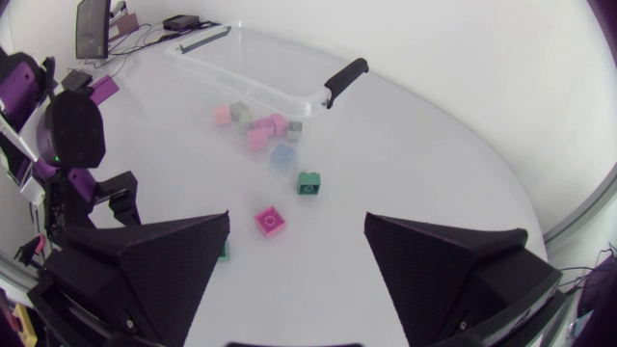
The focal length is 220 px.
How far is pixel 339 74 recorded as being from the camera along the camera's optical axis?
8.92 inches

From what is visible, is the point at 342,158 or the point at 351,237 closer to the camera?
the point at 351,237

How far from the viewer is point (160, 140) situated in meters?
0.384

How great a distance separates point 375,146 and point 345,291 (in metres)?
0.277

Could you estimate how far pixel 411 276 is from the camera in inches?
2.39

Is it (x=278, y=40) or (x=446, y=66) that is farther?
(x=446, y=66)

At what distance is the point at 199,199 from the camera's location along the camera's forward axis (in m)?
0.316

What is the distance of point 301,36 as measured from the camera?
0.328 m

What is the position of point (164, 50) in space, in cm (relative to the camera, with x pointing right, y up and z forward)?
(-55.0, 45.5, 68.2)

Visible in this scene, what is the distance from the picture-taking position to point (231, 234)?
287 mm

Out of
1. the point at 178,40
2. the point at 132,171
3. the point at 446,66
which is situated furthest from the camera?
the point at 178,40

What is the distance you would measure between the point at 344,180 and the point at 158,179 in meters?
0.325

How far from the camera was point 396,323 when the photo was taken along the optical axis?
217 mm

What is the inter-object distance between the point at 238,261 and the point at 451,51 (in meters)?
0.672

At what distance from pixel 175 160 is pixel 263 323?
307 mm

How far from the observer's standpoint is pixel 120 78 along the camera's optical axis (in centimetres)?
55.5

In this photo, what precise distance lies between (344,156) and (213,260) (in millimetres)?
337

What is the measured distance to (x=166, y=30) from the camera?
2.882 ft

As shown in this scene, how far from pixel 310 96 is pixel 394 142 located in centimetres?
29.7

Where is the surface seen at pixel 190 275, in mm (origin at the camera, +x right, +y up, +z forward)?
(-39, -40, 63)

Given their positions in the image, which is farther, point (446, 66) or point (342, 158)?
point (446, 66)

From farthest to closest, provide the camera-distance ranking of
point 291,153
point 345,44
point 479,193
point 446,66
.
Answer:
point 345,44, point 446,66, point 479,193, point 291,153

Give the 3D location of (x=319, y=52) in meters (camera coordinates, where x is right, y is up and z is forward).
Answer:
(0.032, 0.180, 0.326)
